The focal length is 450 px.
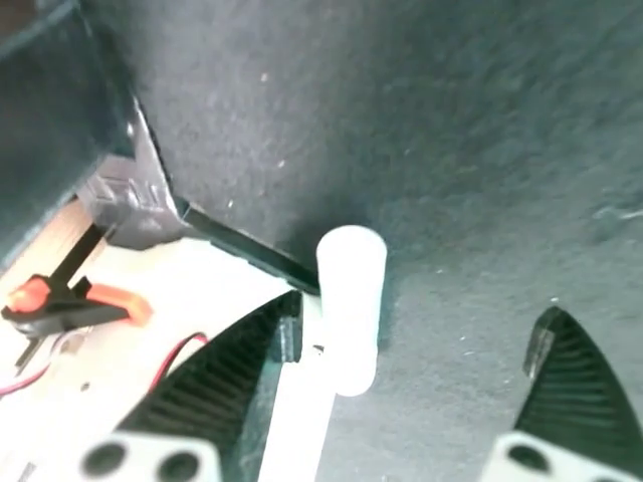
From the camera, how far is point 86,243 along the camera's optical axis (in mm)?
165

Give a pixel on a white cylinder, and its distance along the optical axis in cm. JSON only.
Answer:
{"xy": [351, 302], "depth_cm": 14.2}

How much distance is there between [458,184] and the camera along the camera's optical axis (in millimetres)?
113

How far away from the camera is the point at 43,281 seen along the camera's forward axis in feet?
0.52

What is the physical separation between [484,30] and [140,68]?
0.08 m

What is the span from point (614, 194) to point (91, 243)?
164mm

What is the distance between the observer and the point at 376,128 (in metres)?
0.11

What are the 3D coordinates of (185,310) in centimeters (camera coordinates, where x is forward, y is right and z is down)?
(16.1, -5.2, 2.5)

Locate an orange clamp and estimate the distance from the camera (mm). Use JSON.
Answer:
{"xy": [75, 302], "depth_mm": 156}

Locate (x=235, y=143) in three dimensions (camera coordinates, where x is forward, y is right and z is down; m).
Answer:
(0.120, -0.026, -0.026)

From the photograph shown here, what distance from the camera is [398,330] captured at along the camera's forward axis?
0.558 ft

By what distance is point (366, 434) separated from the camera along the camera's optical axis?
0.26m

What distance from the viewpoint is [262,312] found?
0.12m

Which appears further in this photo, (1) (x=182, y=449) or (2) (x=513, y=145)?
(2) (x=513, y=145)

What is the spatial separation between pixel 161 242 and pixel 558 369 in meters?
0.12

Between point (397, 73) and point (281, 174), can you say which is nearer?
point (397, 73)

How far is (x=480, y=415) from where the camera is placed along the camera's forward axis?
0.674 ft

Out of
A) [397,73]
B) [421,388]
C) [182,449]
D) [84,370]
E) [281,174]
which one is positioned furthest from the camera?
[421,388]
